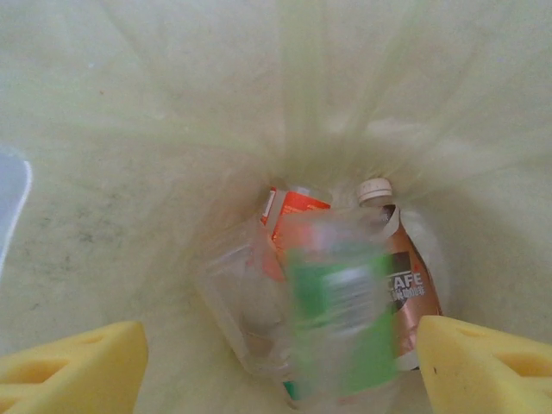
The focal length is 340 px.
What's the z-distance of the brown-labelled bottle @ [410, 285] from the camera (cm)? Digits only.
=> 27.2
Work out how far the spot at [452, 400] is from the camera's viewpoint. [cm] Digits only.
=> 7.6
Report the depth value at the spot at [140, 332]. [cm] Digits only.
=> 9.1
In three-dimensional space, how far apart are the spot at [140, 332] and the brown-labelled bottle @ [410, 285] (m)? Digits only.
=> 0.233
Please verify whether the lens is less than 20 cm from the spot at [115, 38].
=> Yes.
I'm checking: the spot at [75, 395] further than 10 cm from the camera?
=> No.
